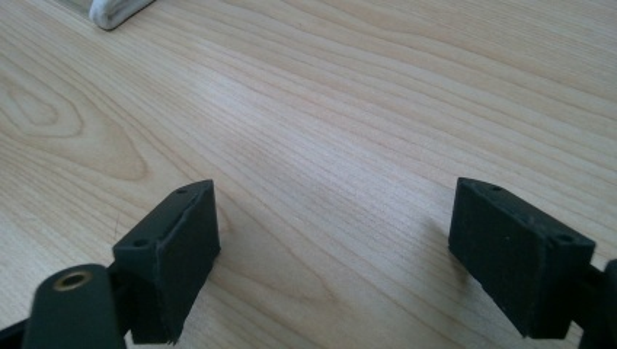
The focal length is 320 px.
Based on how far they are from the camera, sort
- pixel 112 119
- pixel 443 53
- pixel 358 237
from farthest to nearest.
pixel 443 53, pixel 112 119, pixel 358 237

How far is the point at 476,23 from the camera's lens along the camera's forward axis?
0.16 m

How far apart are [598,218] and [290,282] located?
0.11 meters

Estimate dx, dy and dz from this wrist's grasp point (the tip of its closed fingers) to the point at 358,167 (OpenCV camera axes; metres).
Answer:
(0.010, -0.009, 0.007)

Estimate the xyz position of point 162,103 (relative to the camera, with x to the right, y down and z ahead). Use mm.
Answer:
(-62, -30, 134)

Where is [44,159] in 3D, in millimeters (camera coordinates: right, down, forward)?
(-101, -6, 120)

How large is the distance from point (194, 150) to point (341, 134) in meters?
0.06

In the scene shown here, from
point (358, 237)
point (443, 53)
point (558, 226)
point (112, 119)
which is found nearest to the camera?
point (558, 226)

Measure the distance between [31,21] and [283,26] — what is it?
0.13m

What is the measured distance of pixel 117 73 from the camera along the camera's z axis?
143 mm

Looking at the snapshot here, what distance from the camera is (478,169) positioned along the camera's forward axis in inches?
4.68

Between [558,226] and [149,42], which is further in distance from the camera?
[149,42]

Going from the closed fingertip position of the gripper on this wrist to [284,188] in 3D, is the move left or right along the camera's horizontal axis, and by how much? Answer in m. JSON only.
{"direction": "left", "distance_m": 0.017}

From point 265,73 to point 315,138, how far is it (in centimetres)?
4.2

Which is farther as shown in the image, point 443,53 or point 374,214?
point 443,53

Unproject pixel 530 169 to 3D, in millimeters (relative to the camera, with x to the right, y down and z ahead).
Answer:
(84, -2, 119)

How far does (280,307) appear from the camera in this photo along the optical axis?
0.313 feet

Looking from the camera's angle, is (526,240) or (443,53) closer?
(526,240)

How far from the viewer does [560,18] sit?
16.3 centimetres

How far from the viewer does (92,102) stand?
0.441 ft

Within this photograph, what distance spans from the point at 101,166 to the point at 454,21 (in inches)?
6.96

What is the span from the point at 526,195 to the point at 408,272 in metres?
0.05

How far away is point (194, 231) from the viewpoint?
2.91 inches

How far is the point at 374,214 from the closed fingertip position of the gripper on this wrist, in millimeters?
16

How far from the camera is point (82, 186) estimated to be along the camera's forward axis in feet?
0.38

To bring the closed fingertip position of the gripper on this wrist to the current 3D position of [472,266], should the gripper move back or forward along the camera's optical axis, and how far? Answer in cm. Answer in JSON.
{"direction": "back", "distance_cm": 3.2}

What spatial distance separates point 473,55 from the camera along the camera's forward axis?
14.9cm
